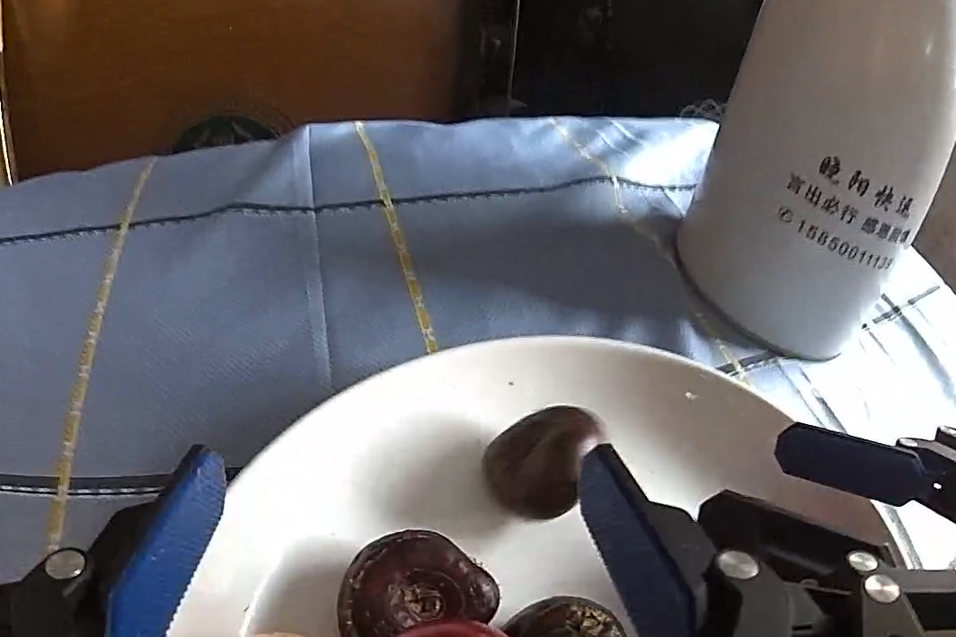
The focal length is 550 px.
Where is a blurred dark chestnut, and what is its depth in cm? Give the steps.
Pixel: (537, 457)
Endpoints: (513, 515), (563, 404)
Apparent size = √((563 − 513)² + (515 − 404)²) = 122 px
Real size ≈ 4.1 cm
Depth = focal length × real size ÷ apparent size = 550 × 4.1 ÷ 122 = 18.5 cm
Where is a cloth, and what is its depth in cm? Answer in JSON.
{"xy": [48, 331], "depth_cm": 23.2}
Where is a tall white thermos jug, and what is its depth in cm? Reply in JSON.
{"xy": [850, 113], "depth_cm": 17.9}
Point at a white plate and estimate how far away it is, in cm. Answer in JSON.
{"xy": [409, 440], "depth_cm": 18.2}
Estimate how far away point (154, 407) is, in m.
0.209
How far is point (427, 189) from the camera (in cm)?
33.9
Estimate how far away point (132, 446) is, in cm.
19.4
